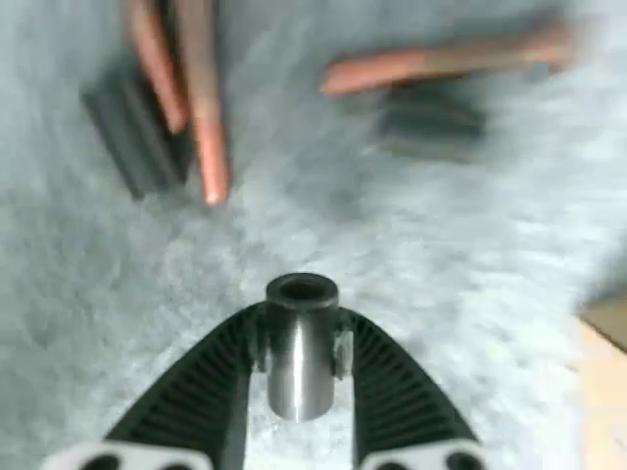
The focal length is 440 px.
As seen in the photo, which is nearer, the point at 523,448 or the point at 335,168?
the point at 335,168

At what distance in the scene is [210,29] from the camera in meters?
0.123

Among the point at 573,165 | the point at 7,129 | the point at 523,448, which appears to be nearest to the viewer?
the point at 7,129

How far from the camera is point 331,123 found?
0.143m

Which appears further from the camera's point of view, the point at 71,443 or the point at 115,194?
the point at 71,443

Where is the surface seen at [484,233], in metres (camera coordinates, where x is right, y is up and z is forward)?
(0.058, 0.001, 0.162)

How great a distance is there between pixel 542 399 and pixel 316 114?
0.154 metres

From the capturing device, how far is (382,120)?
0.460 feet

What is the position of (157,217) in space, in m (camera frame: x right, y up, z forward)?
(-0.056, 0.006, 0.147)

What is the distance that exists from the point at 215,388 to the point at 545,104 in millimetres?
134

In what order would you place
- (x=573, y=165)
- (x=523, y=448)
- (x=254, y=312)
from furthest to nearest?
(x=523, y=448) → (x=573, y=165) → (x=254, y=312)

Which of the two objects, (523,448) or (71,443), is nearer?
(71,443)

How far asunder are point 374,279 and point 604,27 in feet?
0.363

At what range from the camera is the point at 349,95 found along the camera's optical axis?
0.140m

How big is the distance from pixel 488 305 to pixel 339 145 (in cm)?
8.6

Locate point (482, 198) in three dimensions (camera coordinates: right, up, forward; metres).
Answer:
(0.056, 0.013, 0.157)

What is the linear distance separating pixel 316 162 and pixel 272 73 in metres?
0.030

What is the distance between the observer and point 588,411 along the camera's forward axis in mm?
193

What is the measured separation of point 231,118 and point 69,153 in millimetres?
52

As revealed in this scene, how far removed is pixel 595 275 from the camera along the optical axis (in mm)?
173

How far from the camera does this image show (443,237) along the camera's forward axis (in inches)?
6.32

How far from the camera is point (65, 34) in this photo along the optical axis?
126mm

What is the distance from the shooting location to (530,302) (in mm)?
174
